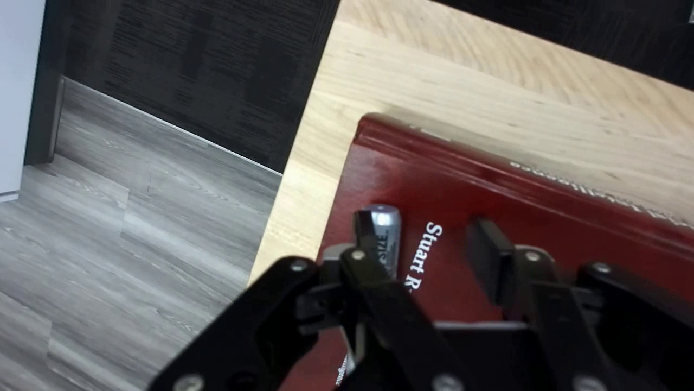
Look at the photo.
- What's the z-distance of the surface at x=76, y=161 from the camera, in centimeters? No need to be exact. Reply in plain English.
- From where the picture was taken, the surface at x=76, y=161 is about 140 centimeters away.
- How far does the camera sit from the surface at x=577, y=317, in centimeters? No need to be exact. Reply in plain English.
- From where the picture was taken, the surface at x=577, y=317 is about 9 centimeters away.
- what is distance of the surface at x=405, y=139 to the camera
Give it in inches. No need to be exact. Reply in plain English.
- Along the camera's viewing axis, the surface at x=405, y=139 is 8 inches out.
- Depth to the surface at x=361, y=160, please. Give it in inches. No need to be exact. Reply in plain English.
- The surface at x=361, y=160 is at a depth of 8 inches.
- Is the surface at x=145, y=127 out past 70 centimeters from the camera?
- Yep
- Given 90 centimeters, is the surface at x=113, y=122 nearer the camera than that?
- Nope
